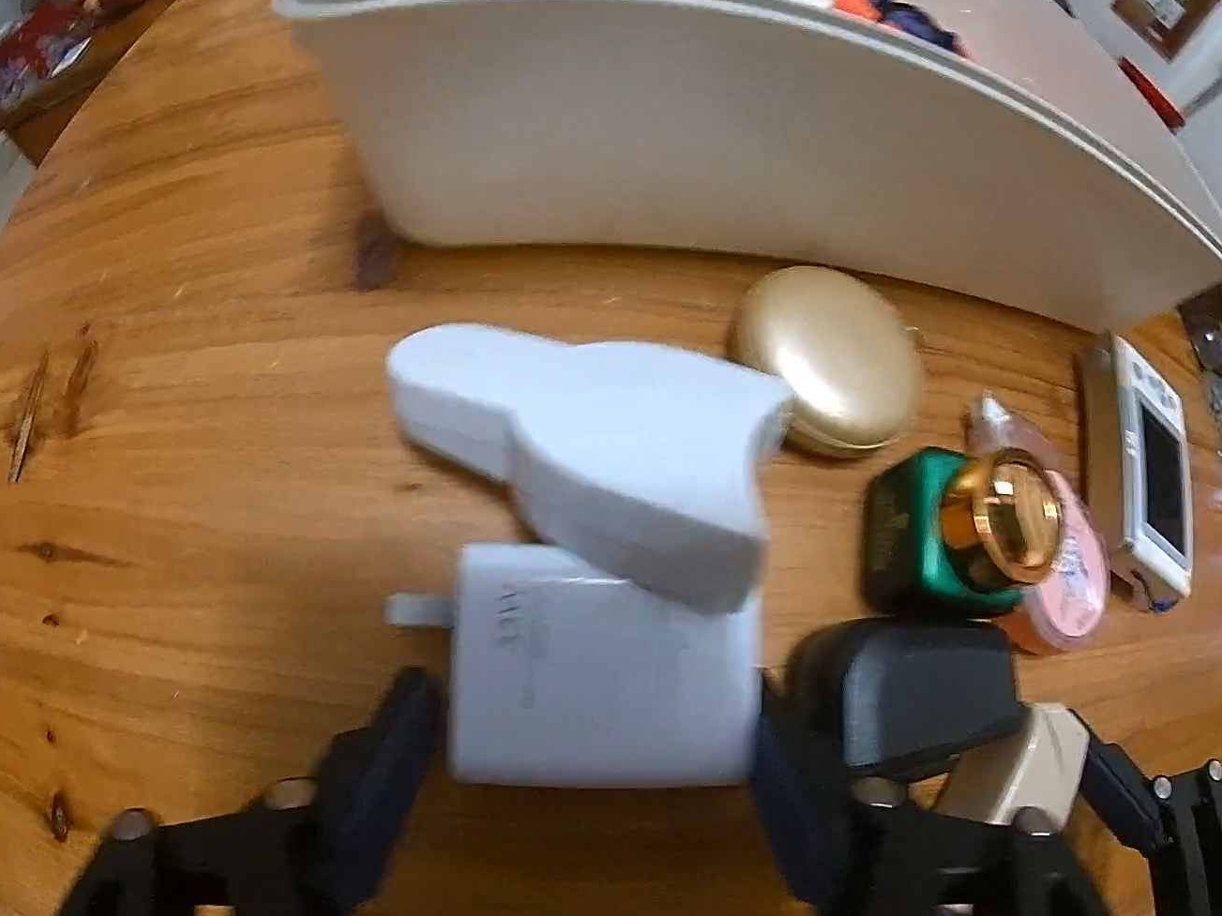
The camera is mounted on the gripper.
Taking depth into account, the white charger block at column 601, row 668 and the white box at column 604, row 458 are 3.6 cm apart.
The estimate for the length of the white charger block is 5.5 cm.
